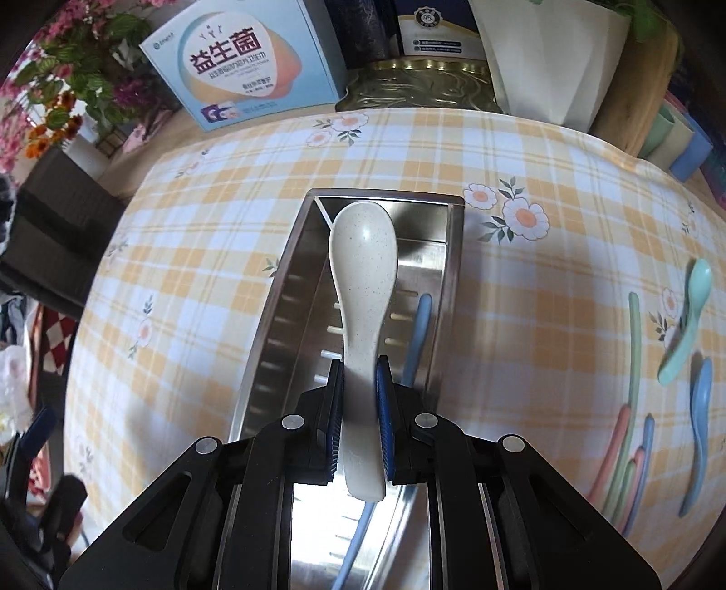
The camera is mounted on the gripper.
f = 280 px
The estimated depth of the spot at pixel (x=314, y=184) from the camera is 226 millimeters.
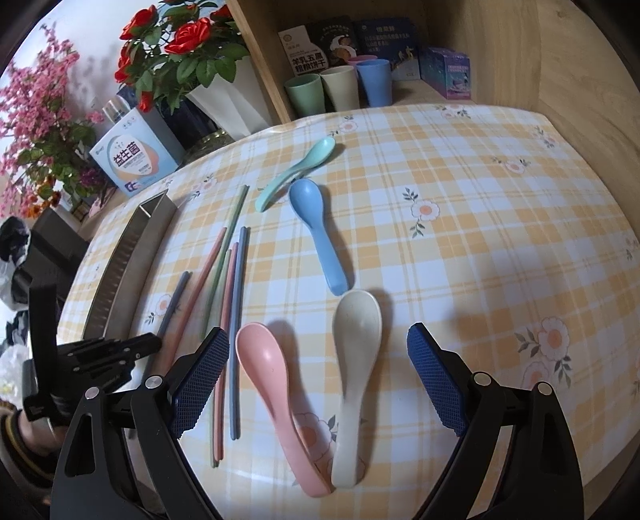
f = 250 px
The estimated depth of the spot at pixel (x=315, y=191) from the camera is 267 millimeters.
